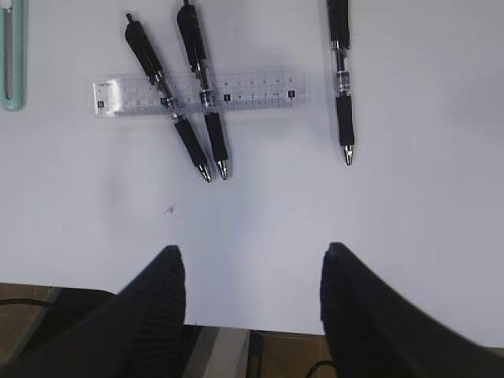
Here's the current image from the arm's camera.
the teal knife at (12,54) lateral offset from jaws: left by 18.7 centimeters
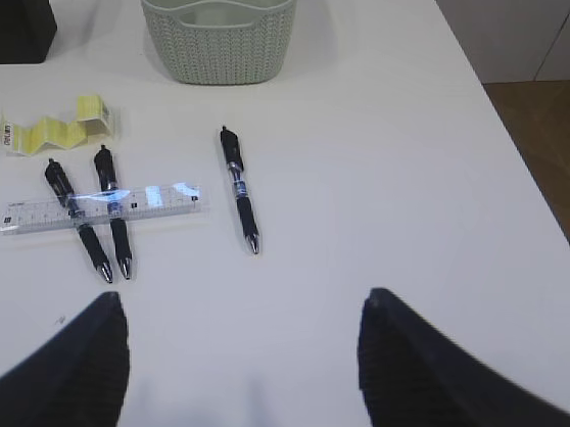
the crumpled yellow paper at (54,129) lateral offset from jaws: left by 16.9 centimeters
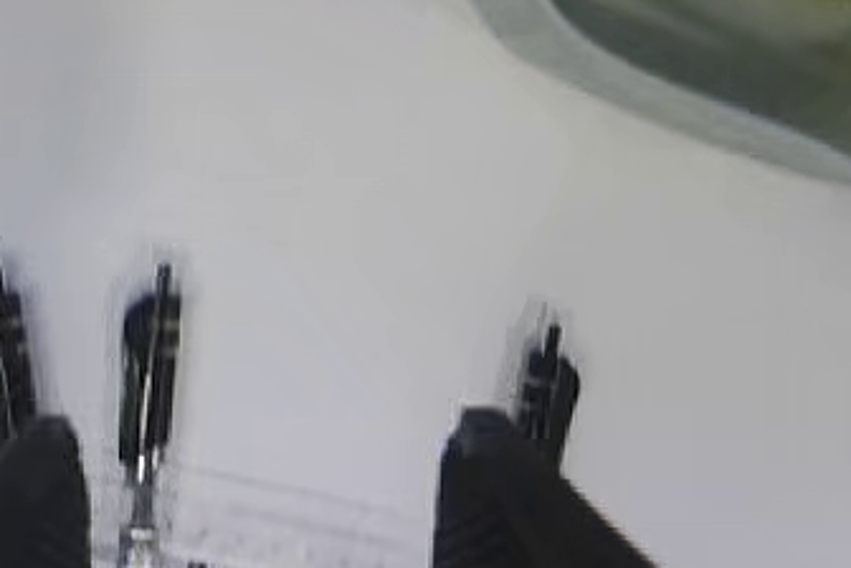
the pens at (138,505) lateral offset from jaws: left by 3.0 centimeters
